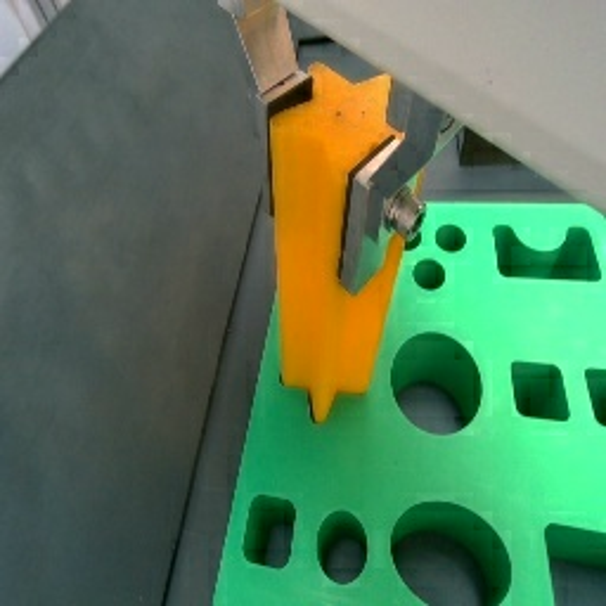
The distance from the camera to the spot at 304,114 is 5 inches.
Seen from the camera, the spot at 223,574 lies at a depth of 8 inches.
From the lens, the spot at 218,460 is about 11 inches away.
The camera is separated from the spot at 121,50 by 13 inches.
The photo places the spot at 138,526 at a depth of 9 inches.
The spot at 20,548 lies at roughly 8 inches from the camera.
